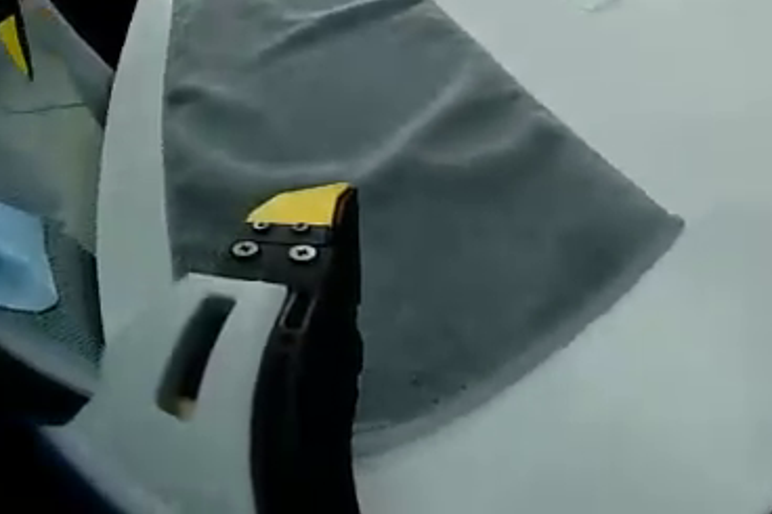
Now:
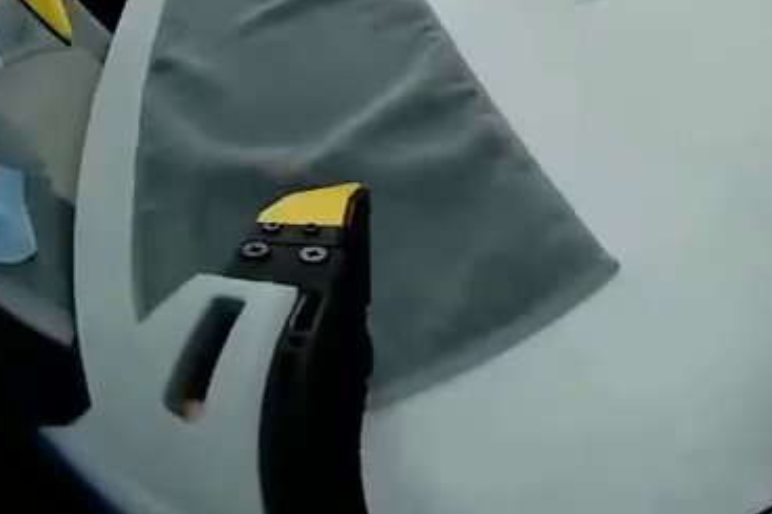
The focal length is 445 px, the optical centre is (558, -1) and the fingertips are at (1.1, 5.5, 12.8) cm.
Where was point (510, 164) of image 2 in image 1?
[568, 151]
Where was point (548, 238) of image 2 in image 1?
[618, 208]
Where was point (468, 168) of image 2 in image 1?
[529, 159]
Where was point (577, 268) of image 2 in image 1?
[651, 229]
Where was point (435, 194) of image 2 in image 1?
[503, 185]
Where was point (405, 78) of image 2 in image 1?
[451, 86]
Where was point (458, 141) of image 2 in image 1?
[513, 137]
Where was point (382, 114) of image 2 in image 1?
[435, 121]
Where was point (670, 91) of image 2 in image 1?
[690, 78]
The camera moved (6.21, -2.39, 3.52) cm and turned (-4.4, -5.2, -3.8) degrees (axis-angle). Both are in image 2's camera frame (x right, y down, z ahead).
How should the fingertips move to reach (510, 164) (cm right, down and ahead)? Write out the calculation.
Same point in image 1: (568, 151)
Lens distortion: small
Without the rotation = (568, 151) rotated by (4.4, 5.2, 3.8) degrees = (599, 116)
Disparity in x = 599 - 510 = 89 px
Pixels from centre = 599 - 558 = 41 px
Depth = (focal length * move right - pixels from centre * move ahead) / disparity = (445 * 6.21 - 41 * 3.52) / 89 = (2763.45 - 144.32) / 89 = 2619.13 / 89 = 29.4 cm
Right of the camera ~ -3.3 cm
Down from the camera ~ 11.6 cm
From the fingertips = (right, down, depth) - fingertips = (-3.3, 11.6, 29.4) - (1.1, 5.5, 12.8) = (-4.4, 6.1, 16.6) cm
Between the fingers? no
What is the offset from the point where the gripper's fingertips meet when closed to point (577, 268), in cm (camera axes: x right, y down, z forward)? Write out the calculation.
Same point in image 1: (651, 229)
Lens distortion: large, but it has little effect on this depth
Without the rotation = (651, 229) rotated by (4.4, 5.2, 3.8) degrees = (676, 198)
Disparity in x = 676 - 577 = 99 px
Pixels from centre = 676 - 558 = 118 px
Depth = (focal length * move right - pixels from centre * move ahead) / disparity = (445 * 6.21 - 118 * 3.52) / 99 = (2763.45 - 415.36) / 99 = 2348.09 / 99 = 23.7 cm
Right of the camera ~ 1.2 cm
Down from the camera ~ 16.6 cm
From the fingertips = (right, down, depth) - fingertips = (1.2, 16.6, 23.7) - (1.1, 5.5, 12.8) = (0.1, 11.1, 10.9) cm
Between the fingers? no
